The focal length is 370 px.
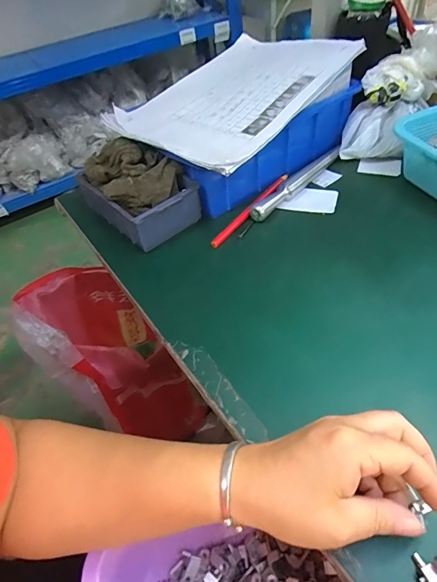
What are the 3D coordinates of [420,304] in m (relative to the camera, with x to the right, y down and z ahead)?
(0.197, 0.013, 0.357)

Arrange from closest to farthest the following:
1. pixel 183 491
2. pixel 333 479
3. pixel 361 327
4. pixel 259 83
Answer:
pixel 333 479 < pixel 183 491 < pixel 361 327 < pixel 259 83

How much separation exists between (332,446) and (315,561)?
19.1 centimetres

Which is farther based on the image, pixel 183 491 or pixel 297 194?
pixel 297 194

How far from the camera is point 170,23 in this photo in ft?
5.701

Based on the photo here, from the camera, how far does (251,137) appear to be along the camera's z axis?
0.419m

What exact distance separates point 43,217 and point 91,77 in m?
0.726

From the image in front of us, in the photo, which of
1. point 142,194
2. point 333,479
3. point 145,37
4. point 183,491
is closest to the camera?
point 333,479

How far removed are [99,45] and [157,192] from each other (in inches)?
70.84

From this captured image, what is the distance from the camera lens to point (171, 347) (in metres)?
0.355

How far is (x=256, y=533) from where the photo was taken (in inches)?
13.37

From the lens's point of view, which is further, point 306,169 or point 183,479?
point 306,169

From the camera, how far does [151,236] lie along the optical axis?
43.7 cm

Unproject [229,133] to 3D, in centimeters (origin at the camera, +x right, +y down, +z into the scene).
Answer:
(1.3, -18.3, 43.3)

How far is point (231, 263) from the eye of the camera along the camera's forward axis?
16.70 inches

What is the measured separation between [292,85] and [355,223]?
190 mm

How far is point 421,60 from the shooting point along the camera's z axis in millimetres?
478

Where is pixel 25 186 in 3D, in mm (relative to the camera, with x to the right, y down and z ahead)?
(-1004, -545, 1973)

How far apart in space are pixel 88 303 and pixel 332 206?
0.531 metres

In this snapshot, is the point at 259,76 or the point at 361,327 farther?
the point at 259,76

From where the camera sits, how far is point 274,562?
319mm

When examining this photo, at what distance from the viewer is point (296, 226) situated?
17.90 inches

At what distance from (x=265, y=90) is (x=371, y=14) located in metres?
0.173
